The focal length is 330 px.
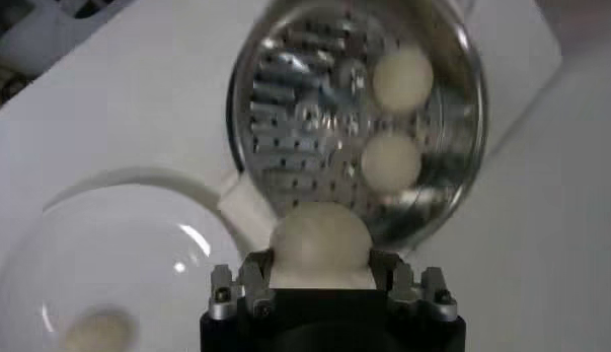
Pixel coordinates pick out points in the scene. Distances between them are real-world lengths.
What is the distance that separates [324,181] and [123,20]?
0.356 meters

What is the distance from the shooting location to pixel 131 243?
466mm

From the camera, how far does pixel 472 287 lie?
0.517 m

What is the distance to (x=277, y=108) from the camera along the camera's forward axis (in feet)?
1.255

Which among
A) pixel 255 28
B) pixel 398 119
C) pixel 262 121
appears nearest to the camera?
pixel 255 28

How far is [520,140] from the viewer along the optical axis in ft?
2.175

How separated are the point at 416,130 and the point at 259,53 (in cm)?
22.3

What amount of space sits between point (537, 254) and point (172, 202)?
1.790 feet

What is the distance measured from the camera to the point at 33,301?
0.433 m

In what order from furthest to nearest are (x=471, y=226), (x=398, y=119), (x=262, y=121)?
(x=471, y=226), (x=398, y=119), (x=262, y=121)

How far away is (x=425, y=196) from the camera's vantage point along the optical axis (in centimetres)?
39.4

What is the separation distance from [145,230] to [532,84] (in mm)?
789

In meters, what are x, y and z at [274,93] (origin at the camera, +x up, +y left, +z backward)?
(0.094, 0.036, -0.380)

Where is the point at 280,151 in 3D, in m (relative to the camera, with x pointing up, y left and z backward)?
(0.028, 0.030, -0.388)

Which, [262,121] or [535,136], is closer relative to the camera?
[262,121]

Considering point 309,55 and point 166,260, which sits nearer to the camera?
point 309,55

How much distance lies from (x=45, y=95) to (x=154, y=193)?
0.186 metres

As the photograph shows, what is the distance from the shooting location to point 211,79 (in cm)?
49.5

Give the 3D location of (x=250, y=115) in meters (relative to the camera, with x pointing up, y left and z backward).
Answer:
(0.068, 0.062, -0.373)

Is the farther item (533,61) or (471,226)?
(533,61)

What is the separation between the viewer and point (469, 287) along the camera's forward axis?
0.519 m

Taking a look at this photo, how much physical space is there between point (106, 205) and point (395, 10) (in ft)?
1.460

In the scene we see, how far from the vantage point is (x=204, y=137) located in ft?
1.627
